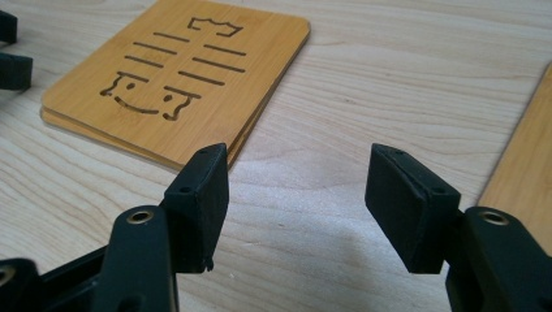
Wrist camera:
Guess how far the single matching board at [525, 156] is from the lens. Around 13.7 cm.
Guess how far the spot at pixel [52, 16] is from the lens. Around 25.9 cm.
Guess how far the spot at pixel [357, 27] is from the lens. Around 20.6 cm.
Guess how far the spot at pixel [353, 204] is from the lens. Around 13.2 cm.
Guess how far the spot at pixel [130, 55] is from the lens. Around 19.9 cm.
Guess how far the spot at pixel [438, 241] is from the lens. Around 7.3 cm.
